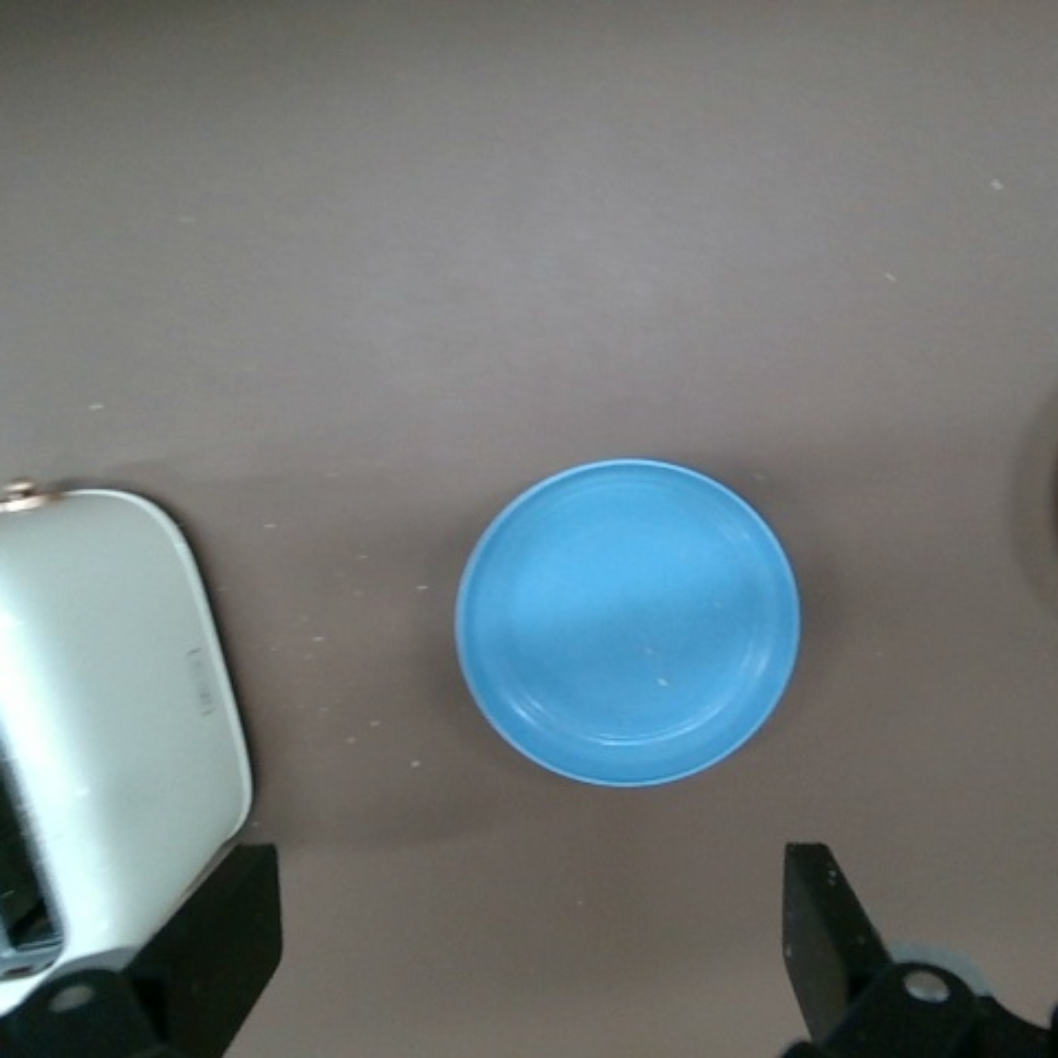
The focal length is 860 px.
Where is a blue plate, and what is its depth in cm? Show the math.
Location: (629, 622)
Opposite edges: (457, 623), (799, 623)
Apparent span = 799 - 457 = 342 px
True span: about 20.0 cm
Distance = focal length * true span / apparent span = 860 * 20.0 / 342 = 50.3 cm
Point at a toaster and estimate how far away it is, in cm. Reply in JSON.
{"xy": [56, 695], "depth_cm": 37.0}
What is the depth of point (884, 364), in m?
0.492
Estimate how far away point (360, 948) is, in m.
0.563
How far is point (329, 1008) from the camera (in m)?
0.572
